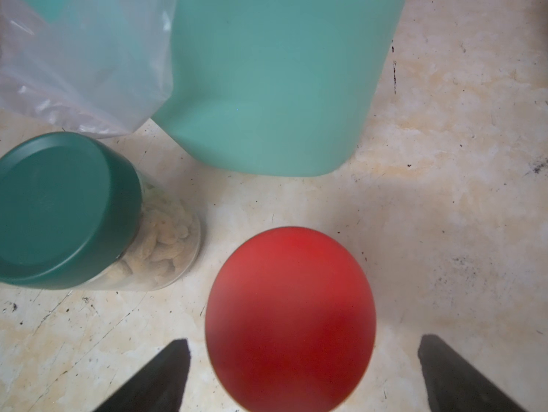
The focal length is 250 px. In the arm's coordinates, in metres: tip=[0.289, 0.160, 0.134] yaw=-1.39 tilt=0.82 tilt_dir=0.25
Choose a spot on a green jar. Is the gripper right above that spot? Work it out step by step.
Green jar: at (53, 210)
Spot straight below the gripper: (312, 336)
Offset right in the picture ~ -0.135 m
Offset up in the picture ~ 0.063 m
Picture right, in the arm's axes = (cos(yaw), sin(yaw)) = (cos(-1.39), sin(-1.39)) = (0.180, -0.984)
Picture up, in the arm's axes = (-sin(yaw), cos(yaw)) = (0.984, 0.180)
Move = offset right * picture right + offset up * picture up = -0.135 * (0.180, -0.984) + 0.063 * (0.984, 0.180) = (0.038, 0.144) m
New position = tip + move = (0.289, 0.160) + (0.038, 0.144) = (0.327, 0.304) m
Distance to move = sqrt(0.038**2 + 0.144**2) = 0.149 m
Lined up (within 0.02 m)? 0.149 >= 0.02, so no
